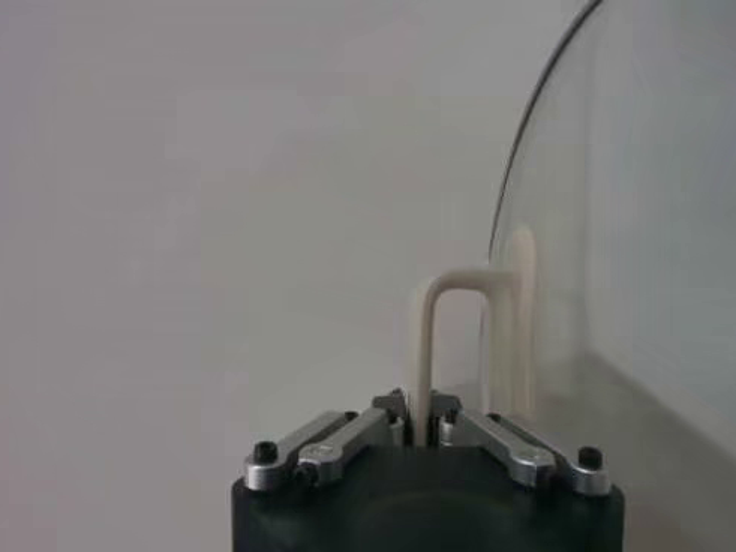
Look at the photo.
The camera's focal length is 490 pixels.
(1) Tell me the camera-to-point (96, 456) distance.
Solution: 63.6 centimetres
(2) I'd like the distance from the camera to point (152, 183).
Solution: 56.5 centimetres
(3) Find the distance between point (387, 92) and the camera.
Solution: 53.4 centimetres
